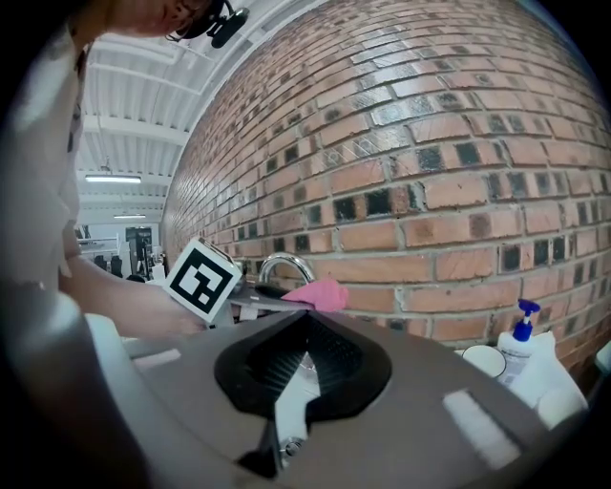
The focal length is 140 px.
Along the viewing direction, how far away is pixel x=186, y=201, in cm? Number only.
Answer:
107.3
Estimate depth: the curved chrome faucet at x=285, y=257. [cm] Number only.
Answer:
26.7
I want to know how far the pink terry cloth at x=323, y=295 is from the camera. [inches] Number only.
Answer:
7.9
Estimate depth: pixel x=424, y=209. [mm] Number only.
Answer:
201
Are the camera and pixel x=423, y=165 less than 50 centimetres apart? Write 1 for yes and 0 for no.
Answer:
1
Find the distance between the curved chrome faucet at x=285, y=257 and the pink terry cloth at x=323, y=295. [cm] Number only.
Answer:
10.4
